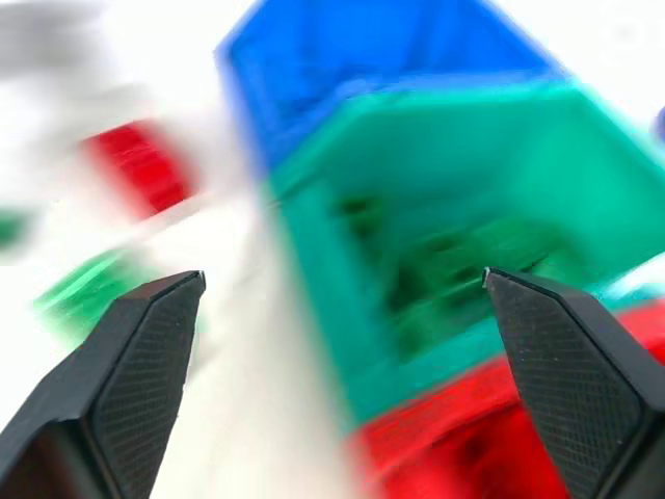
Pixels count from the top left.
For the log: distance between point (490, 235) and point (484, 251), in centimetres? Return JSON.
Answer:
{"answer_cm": 1.2}
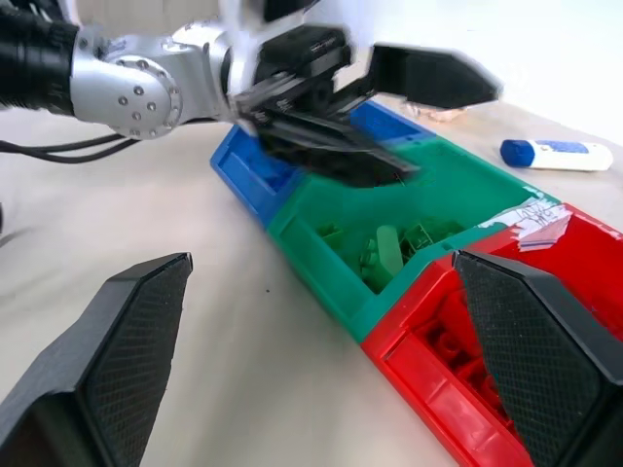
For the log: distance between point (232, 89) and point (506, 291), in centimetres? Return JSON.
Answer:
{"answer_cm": 16.9}
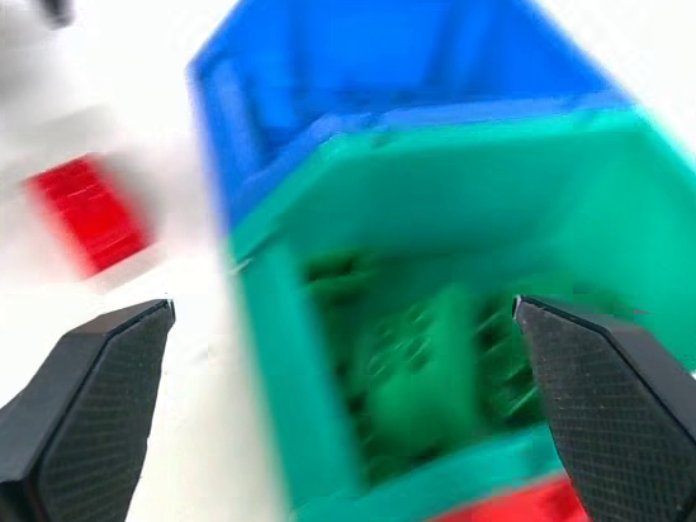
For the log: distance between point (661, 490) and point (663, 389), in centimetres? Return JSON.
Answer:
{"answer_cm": 1.3}
